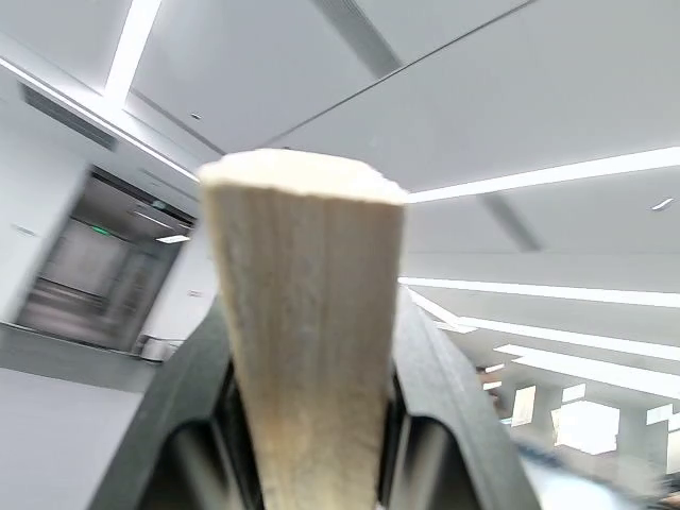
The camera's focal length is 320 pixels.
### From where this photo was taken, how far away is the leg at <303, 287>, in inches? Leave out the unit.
2.1

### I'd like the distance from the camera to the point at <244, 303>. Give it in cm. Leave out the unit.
5.5

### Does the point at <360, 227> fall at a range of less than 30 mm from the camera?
nope

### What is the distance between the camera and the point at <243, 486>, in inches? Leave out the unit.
2.5

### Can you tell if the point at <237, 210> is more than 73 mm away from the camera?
nope

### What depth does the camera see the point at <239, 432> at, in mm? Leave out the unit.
60

